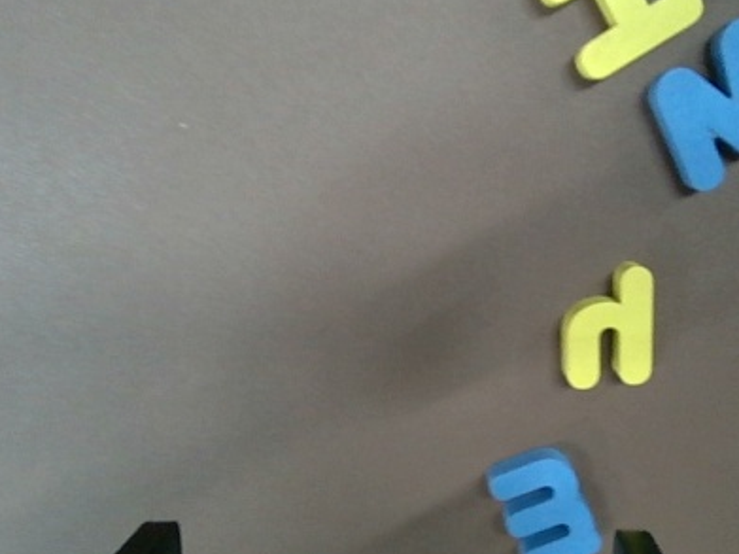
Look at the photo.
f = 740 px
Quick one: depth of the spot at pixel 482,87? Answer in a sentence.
That's 18.4 cm.
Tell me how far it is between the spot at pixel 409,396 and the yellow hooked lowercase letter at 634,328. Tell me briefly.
6.5 cm or so.
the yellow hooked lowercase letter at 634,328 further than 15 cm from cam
Yes.
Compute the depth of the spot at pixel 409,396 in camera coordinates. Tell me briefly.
Estimated at 20.8 cm.
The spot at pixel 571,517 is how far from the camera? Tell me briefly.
Estimated at 20.7 cm.
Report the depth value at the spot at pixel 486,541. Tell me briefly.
Approximately 21.9 cm.
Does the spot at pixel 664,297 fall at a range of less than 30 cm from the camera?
Yes.
